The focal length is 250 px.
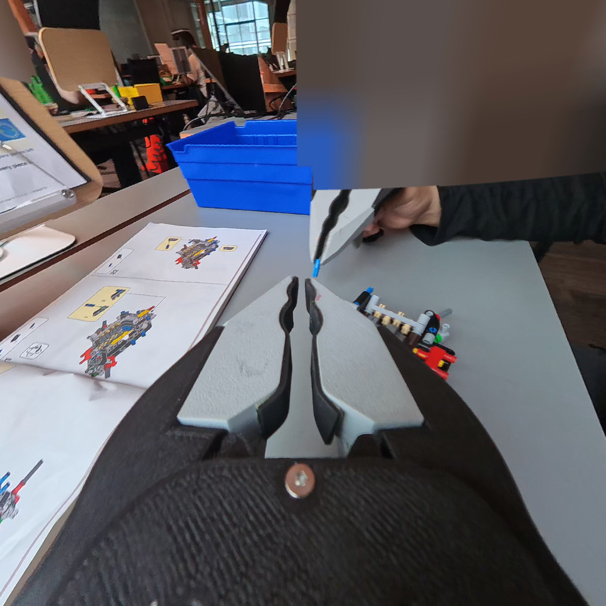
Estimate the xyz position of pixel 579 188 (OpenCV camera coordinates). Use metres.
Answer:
(0.300, -0.125, 0.276)

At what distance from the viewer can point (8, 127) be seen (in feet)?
1.03

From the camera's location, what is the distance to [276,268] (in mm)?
312

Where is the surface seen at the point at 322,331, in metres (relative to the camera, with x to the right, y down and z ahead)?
(0.007, 0.011, 0.094)

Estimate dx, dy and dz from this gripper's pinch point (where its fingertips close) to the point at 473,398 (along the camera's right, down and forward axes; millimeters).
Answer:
(123, 83, 30)

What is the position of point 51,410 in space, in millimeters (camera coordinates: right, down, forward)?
(-176, 75, 178)

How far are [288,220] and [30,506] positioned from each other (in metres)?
0.38

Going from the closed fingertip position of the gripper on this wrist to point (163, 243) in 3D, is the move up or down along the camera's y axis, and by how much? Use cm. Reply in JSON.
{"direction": "up", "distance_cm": 7.0}

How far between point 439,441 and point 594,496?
0.17 meters

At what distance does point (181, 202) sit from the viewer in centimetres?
49.3

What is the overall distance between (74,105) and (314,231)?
79.58 inches

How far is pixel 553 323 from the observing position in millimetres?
227

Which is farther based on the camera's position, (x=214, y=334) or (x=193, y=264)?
(x=193, y=264)

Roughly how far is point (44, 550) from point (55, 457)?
0.157 ft

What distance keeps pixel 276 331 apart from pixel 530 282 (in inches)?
12.00

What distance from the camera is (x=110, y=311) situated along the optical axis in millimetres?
263

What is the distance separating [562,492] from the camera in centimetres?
14.0

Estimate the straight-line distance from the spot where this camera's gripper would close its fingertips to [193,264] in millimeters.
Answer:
220

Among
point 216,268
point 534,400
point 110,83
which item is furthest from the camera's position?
point 110,83

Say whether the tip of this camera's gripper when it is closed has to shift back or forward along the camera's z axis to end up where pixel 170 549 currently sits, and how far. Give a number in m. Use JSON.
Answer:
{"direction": "back", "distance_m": 0.111}

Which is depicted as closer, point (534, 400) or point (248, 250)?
point (534, 400)

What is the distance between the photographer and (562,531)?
12.9cm

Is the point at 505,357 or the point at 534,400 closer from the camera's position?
the point at 534,400

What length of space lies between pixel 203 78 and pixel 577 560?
215.63 inches

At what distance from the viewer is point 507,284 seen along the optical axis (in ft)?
0.88

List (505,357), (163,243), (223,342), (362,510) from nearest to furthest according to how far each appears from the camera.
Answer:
1. (362,510)
2. (223,342)
3. (505,357)
4. (163,243)

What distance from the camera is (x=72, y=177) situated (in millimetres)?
353
